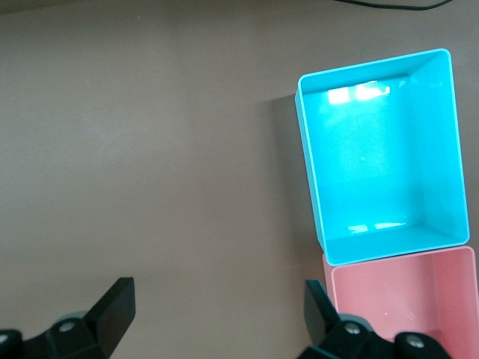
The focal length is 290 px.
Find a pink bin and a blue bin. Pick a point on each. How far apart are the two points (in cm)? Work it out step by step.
Pink bin: at (423, 292), depth ≈ 59.9 cm
Blue bin: at (378, 120), depth ≈ 57.0 cm
Offset in the image plane ≈ 37.0 cm
Depth offset = 59.9 - 57.0 = 2.9 cm
Straight-line distance = √(offset in the image plane² + depth offset²) = √(37.0² + 2.9²) = 37.1 cm
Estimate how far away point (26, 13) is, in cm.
56.5
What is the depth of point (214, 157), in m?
0.584
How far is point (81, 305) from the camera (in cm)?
62.1
